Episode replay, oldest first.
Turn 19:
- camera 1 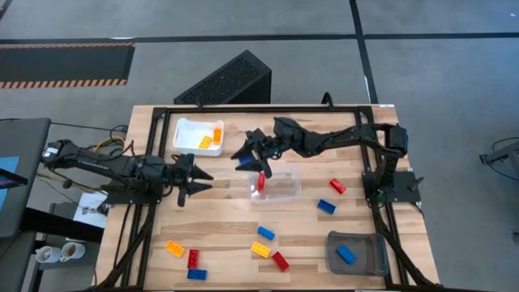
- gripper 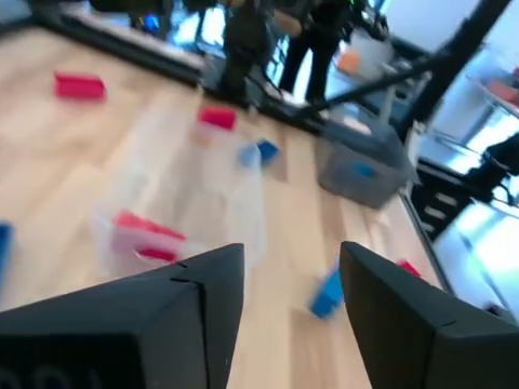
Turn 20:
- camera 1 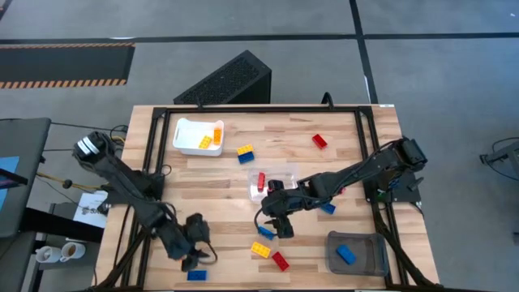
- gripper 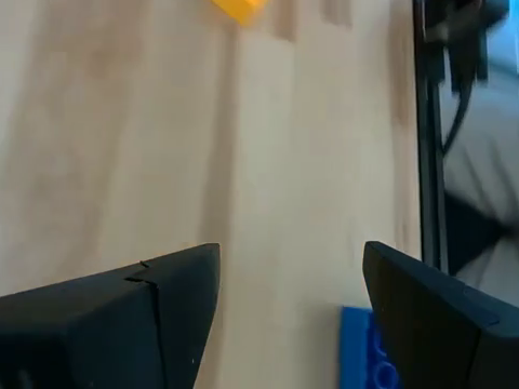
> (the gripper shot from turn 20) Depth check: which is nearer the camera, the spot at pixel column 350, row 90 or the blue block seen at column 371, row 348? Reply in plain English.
The blue block seen at column 371, row 348 is nearer.
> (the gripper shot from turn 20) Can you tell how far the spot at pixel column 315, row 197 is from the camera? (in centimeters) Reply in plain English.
About 20.6 cm.
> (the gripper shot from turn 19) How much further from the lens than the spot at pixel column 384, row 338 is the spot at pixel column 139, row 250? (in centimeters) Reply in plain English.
I'd say 19.8 cm.
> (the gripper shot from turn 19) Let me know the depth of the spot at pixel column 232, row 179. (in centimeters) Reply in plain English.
Estimated at 50.0 cm.
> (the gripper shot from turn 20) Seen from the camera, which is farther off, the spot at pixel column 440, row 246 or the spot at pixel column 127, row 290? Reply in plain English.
It would be the spot at pixel column 440, row 246.
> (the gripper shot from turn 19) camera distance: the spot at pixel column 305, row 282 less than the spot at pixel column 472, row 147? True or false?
True
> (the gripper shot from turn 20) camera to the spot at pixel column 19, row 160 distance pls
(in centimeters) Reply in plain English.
15.4 cm or so.
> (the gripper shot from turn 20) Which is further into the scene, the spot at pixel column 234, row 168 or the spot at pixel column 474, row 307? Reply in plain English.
My answer is the spot at pixel column 234, row 168.
